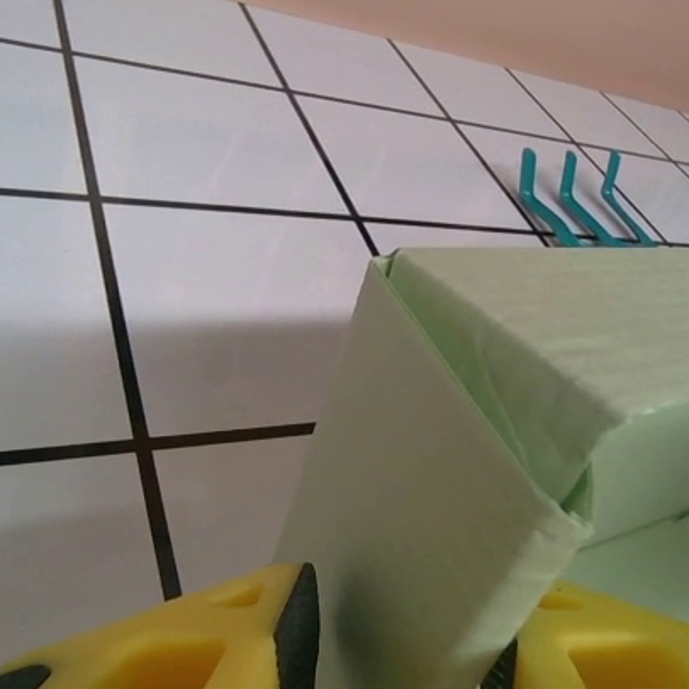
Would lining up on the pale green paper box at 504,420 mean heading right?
Yes.
